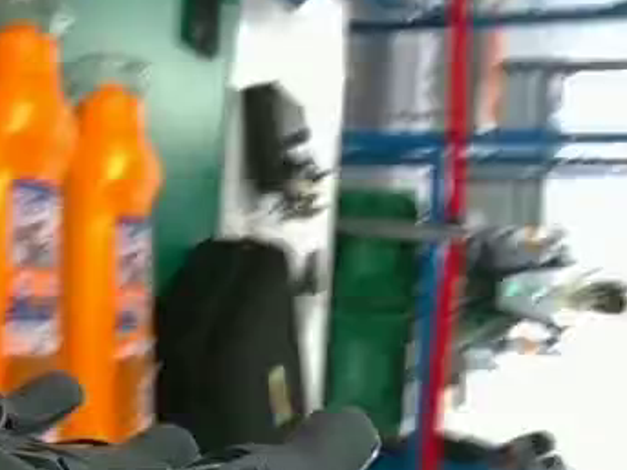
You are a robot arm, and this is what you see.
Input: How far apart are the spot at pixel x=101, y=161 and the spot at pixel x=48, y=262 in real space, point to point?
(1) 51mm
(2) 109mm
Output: (2)
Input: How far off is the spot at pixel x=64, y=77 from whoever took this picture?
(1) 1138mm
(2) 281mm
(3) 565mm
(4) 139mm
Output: (3)
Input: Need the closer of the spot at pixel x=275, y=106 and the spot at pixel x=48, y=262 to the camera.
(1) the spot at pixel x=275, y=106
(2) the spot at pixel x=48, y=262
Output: (2)
